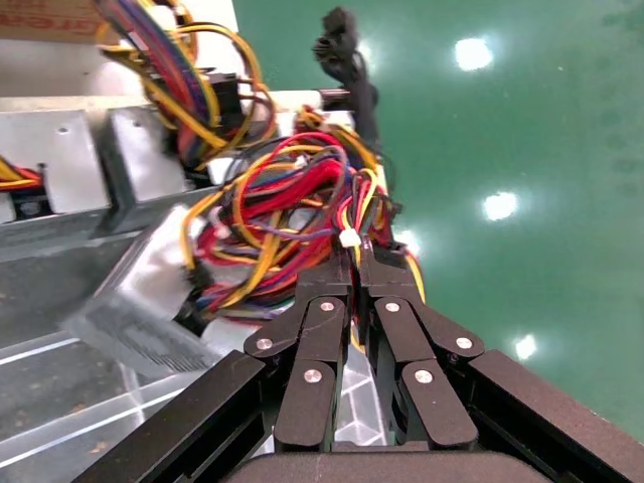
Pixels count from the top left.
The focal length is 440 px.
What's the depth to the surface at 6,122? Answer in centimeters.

Approximately 24.4 cm.

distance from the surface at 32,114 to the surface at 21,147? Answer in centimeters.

Approximately 2.1 cm.

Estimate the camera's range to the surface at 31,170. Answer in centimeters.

Approximately 25.0 cm.

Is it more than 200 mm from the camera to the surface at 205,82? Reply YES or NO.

YES.

